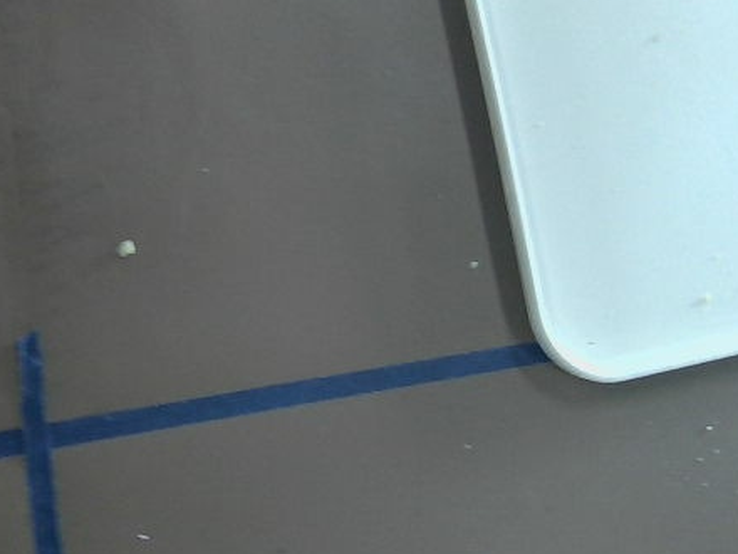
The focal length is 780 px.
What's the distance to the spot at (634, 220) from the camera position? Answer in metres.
0.371
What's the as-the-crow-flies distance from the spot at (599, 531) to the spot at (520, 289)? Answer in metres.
0.110
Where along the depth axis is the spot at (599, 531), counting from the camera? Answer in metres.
0.340
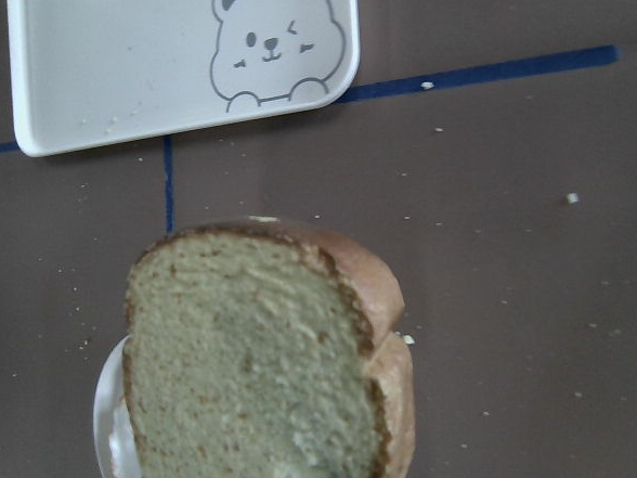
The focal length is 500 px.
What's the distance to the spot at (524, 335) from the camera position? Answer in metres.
0.285
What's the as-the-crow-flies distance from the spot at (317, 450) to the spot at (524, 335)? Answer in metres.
0.196
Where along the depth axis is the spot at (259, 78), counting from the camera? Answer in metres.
0.365
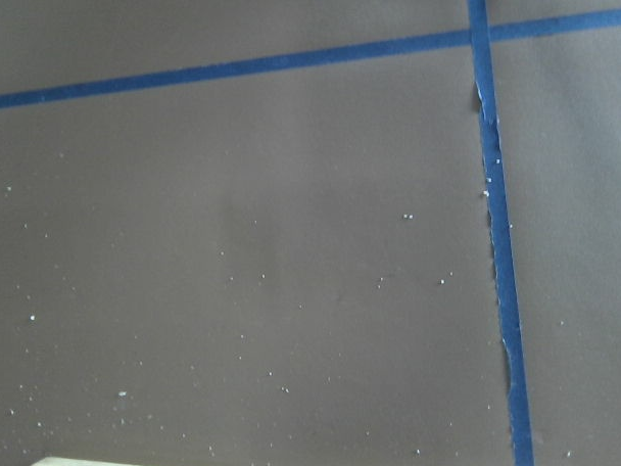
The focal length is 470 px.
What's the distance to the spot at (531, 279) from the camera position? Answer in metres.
0.233
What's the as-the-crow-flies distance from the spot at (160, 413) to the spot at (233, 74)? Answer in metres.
0.193
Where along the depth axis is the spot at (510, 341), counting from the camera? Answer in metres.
0.233
